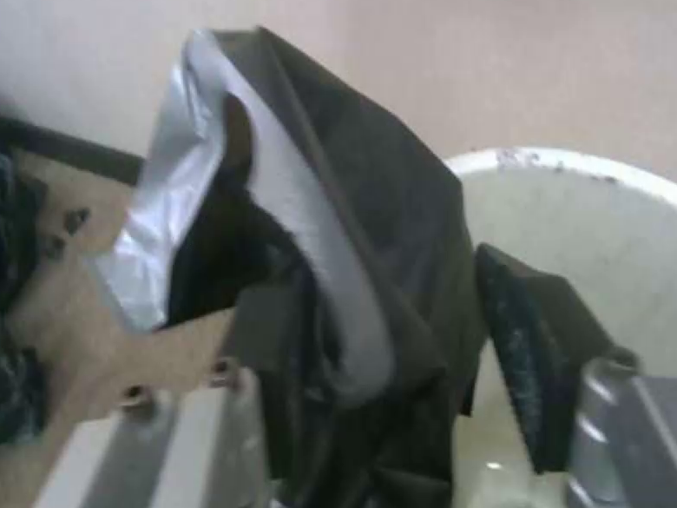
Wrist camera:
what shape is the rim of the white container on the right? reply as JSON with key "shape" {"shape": "round"}
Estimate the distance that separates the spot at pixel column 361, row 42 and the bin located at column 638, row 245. 10.2 inches.
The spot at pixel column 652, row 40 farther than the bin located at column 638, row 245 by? 2.2 inches.
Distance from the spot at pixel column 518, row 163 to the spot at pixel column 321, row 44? 9.4 inches.
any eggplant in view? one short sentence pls No, there's no eggplant in view.
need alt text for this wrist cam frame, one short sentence A gripper holds a dark plastic bag or wrapper with a silvery inside beside a round white container.
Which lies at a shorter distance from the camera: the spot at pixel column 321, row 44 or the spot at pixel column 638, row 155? The spot at pixel column 638, row 155.
